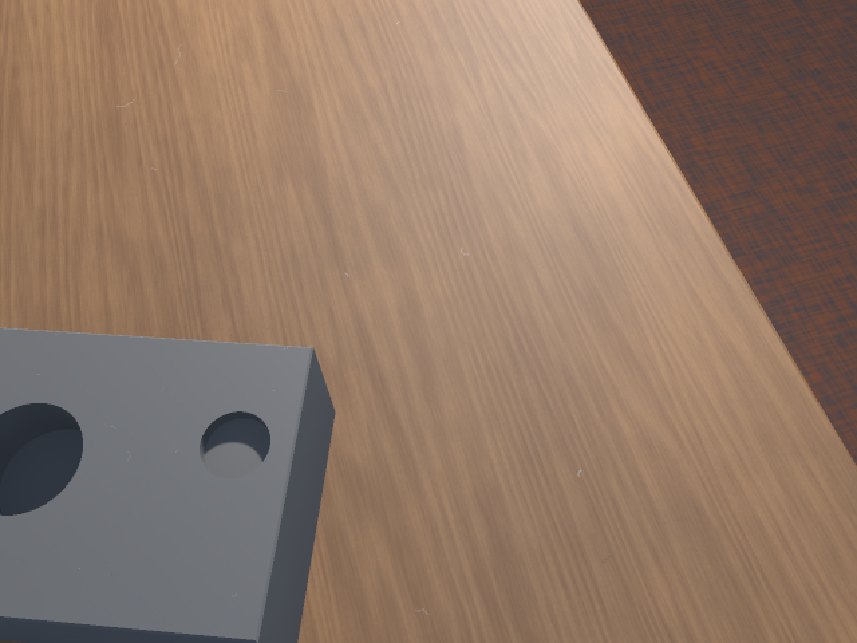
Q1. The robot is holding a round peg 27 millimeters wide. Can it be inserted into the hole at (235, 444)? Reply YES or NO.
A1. NO

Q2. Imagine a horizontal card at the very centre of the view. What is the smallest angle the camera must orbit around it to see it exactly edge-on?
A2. 60°

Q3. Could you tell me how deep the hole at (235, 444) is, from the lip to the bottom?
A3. 4 millimeters

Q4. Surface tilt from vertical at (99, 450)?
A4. 90°

